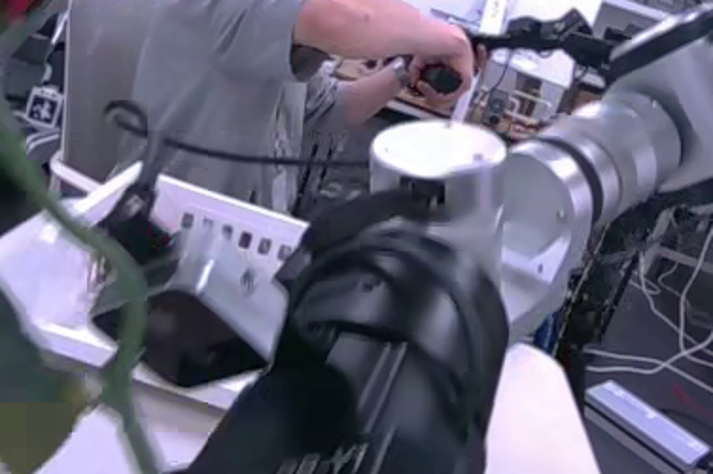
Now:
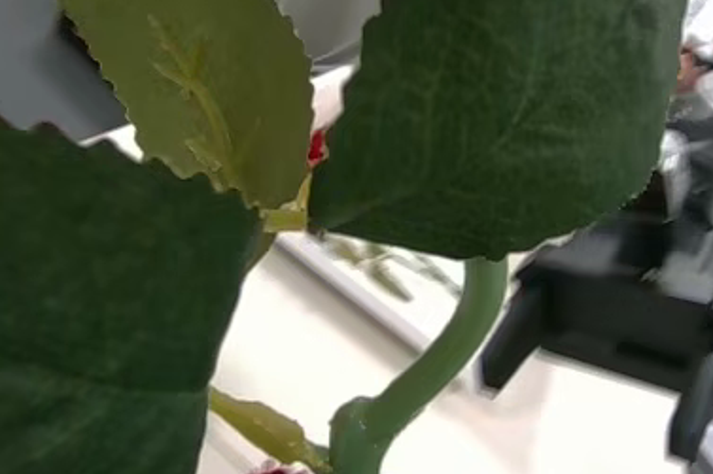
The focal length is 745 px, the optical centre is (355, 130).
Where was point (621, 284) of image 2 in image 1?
hidden
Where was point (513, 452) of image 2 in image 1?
out of view
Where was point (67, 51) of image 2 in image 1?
out of view
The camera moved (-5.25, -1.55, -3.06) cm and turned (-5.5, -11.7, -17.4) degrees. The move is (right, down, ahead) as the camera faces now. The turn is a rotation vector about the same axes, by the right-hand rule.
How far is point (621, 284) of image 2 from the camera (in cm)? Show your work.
Same point in image 1: hidden, so can't triangulate
Depth ~ 36.2 cm
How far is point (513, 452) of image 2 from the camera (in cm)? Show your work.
Same point in image 1: out of view, so can't triangulate
Depth ~ 70.6 cm
